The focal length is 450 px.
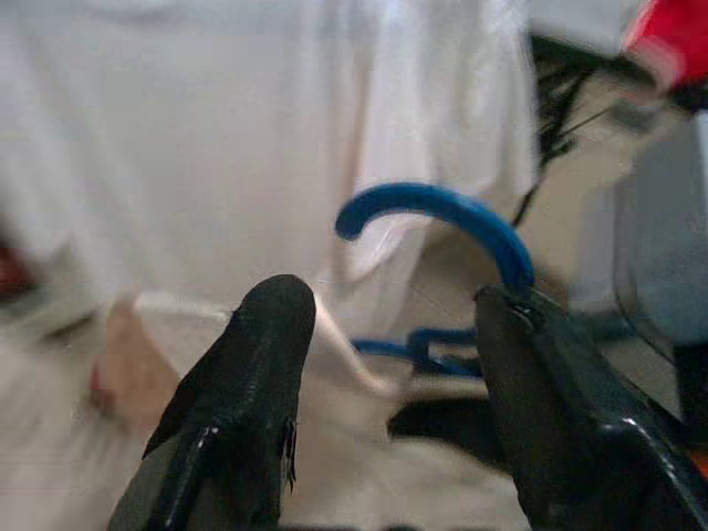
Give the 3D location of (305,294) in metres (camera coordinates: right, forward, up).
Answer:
(-0.012, 0.103, -0.007)

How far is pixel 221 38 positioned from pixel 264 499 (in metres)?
0.330

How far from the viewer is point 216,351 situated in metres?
0.074

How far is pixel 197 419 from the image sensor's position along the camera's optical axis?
60mm

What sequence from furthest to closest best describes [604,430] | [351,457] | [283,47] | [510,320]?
[351,457] → [283,47] → [510,320] → [604,430]

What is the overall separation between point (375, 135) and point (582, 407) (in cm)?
36.0

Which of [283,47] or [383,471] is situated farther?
[383,471]

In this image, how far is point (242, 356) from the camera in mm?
69

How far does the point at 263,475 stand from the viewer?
0.219ft

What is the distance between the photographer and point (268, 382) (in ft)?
0.219

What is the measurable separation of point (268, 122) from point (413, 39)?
0.136m

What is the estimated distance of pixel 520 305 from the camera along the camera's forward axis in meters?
0.082

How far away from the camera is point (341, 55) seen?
0.338 m

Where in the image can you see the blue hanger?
[444, 217]

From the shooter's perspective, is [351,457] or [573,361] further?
[351,457]

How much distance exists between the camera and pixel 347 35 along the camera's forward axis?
1.077 ft

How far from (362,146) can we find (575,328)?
0.346 meters

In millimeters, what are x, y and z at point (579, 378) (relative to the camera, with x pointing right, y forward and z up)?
(31, 64, -16)
